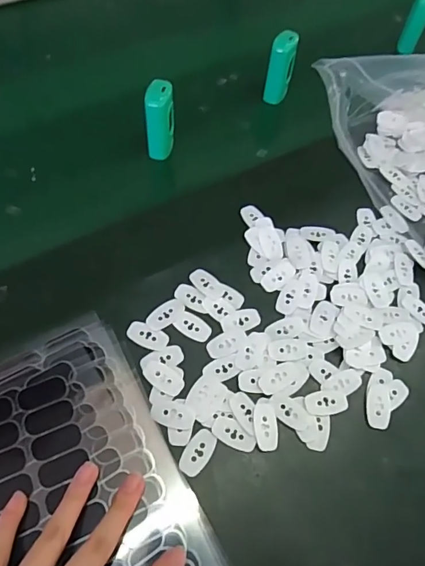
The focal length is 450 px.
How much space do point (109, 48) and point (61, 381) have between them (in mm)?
413

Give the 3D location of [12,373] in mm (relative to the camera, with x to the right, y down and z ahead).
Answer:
(-136, 61, 307)

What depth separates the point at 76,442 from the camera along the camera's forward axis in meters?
0.287

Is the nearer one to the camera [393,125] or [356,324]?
[356,324]

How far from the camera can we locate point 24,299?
34.3 cm

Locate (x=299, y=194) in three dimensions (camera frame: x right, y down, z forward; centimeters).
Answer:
(7.9, -8.0, 41.4)

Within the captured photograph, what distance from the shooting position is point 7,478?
10.76 inches

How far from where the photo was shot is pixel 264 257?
0.376 metres

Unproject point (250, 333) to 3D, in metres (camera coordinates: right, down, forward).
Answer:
(0.028, 0.038, 0.341)

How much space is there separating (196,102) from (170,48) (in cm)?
10.3

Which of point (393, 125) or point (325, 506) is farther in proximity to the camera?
point (393, 125)

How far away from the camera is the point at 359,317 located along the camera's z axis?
1.151ft

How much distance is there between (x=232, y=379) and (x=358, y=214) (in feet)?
0.637

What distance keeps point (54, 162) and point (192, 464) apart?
0.307 metres

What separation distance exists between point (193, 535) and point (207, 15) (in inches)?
22.89

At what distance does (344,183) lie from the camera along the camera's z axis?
0.418 m

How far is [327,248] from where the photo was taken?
1.256ft

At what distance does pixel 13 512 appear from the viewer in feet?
0.844

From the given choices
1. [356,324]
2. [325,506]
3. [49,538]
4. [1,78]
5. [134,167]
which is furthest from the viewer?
[1,78]

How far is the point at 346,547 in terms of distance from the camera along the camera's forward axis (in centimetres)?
28.0

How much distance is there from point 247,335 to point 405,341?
0.122 meters

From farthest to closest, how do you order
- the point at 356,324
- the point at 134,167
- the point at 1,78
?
the point at 1,78
the point at 134,167
the point at 356,324

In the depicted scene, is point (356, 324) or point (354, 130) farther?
point (354, 130)
